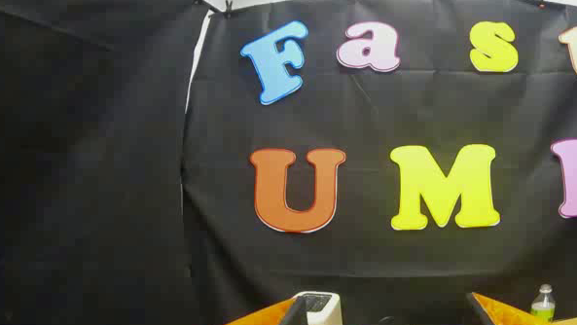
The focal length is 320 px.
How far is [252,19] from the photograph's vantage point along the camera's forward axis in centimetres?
122.0

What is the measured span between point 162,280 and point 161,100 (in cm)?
67.8

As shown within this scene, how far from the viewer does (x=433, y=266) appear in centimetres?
80.0

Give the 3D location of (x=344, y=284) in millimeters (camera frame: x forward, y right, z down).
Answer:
(868, 149, 420)

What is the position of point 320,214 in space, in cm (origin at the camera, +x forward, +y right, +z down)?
(93.9, 9.4, 18.0)

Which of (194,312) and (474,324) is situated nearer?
(474,324)

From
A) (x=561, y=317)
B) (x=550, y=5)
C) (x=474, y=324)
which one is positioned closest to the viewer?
(x=474, y=324)

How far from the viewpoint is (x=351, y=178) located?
0.944m

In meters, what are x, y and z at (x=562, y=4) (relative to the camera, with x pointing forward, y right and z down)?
(0.744, 1.043, -0.789)

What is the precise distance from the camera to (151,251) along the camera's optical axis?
908 mm

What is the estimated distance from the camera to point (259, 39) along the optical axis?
1.171m

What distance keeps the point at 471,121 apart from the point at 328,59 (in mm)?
557

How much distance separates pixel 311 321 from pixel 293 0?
1.316m

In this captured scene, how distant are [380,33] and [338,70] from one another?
23.0 cm

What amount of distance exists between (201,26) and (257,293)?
1.204m

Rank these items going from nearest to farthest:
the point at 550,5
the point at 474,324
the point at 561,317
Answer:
the point at 474,324
the point at 561,317
the point at 550,5

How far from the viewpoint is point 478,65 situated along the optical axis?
0.862m

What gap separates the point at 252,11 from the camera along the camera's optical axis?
1238 millimetres

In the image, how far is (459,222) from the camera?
80.4 cm

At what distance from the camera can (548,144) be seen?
725 millimetres

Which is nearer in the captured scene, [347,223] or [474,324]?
[474,324]

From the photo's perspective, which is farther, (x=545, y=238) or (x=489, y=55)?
(x=489, y=55)

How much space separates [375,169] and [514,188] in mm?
447
